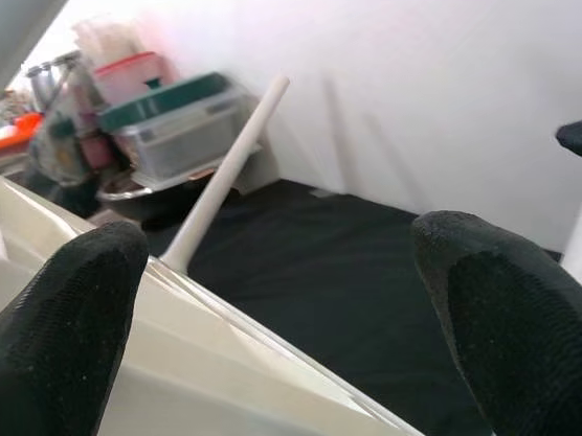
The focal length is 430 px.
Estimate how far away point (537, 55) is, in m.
0.454
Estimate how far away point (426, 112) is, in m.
0.606
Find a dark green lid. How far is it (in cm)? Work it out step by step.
Location: (174, 96)
Endpoints: (100, 123), (224, 77)
Size in pixels = √((224 − 100)² + (123 − 77)²) = 132 px
True size ≈ 32.3 cm
Depth = focal length × true size / size in pixels = 430 × 32.3 / 132 = 105.2 cm
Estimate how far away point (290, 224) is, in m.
0.803
